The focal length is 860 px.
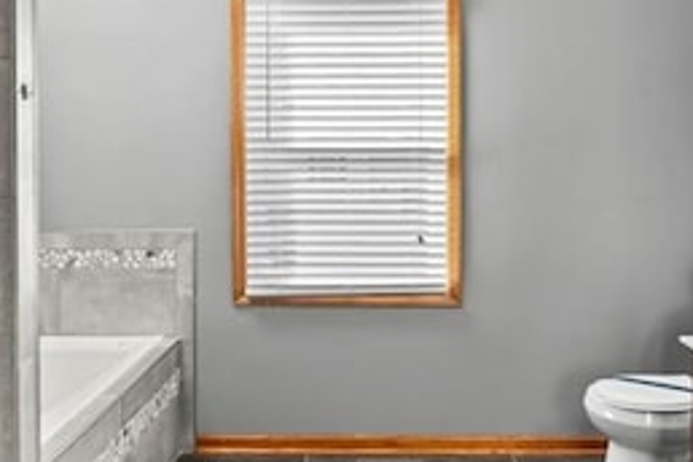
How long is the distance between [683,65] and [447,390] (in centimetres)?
172

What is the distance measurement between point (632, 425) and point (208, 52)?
87.6 inches

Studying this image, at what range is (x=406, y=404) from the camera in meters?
3.74

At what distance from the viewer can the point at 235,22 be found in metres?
3.59

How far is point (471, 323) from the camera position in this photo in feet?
12.2

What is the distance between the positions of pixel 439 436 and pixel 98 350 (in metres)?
1.48

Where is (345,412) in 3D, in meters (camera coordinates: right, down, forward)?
(0.00, 0.78, 3.75)

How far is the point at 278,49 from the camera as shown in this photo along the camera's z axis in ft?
11.8

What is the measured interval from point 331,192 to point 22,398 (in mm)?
1923

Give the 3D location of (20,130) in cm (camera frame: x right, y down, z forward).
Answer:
(-72, -23, 190)

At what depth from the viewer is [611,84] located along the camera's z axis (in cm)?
364

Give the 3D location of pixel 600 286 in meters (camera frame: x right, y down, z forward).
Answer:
(1.09, 0.23, 3.70)

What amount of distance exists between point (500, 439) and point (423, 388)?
0.40m

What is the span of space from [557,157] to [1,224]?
8.00 ft

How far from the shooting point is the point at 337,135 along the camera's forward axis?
363cm

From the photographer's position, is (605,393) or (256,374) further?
(256,374)

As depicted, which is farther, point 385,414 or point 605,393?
point 385,414

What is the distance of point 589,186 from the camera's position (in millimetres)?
3668

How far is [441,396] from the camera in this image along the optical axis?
3.73 meters

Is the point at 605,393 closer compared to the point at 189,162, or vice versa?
the point at 605,393

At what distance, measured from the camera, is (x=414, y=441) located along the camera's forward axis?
3.73 metres
